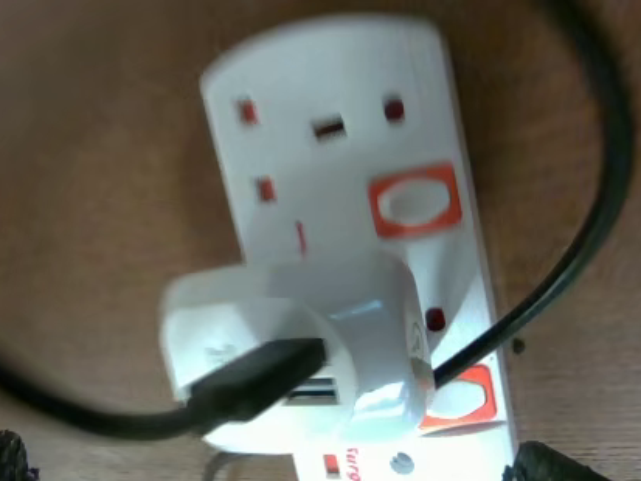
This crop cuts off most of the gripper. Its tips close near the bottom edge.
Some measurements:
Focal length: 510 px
Query: Guess how far the white adapter located at 342,300 is from the lens.
[1] 187 mm
[2] 63 mm
[3] 322 mm
[4] 108 mm
Result: [4] 108 mm
Query: Is the gripper pointing at the white adapter located at 342,300 tightly enough, meaning within 14 mm?
[1] No
[2] Yes
Result: [1] No
